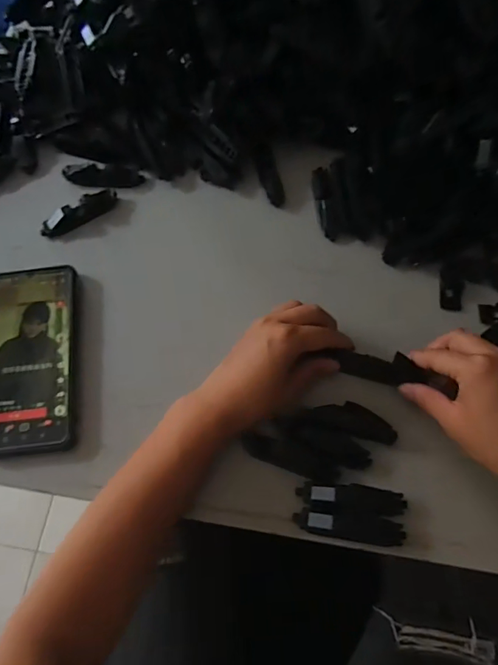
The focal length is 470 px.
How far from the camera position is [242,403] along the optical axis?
0.344 m

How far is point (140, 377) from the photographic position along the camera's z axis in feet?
1.366

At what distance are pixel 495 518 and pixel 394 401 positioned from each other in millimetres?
112

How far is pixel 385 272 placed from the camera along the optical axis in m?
0.446

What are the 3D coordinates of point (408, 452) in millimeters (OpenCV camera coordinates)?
(128, 97, 379)

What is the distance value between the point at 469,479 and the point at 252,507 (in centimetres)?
17.1

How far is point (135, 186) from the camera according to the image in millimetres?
485

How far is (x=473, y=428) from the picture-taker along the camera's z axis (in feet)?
1.088

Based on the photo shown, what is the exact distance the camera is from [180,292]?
1.453 ft

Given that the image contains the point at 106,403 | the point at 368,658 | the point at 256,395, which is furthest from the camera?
the point at 368,658

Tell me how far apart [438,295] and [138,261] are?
0.920ft

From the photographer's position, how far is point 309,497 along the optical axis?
36.1cm

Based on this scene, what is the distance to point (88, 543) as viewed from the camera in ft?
0.958

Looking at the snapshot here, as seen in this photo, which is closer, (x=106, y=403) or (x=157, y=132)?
(x=106, y=403)

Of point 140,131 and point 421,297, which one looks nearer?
point 421,297

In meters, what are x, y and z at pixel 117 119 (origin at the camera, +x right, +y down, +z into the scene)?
(-0.138, -0.222, 0.494)

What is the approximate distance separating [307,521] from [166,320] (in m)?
0.212

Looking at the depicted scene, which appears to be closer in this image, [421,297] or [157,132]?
[421,297]

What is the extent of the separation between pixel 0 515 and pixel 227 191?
40.27 inches

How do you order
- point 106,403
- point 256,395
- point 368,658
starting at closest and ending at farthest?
point 256,395 < point 106,403 < point 368,658

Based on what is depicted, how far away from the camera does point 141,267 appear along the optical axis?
1.460 feet

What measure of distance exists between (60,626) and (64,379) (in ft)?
0.624

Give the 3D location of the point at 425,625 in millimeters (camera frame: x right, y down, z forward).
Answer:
(163, 271, 431)
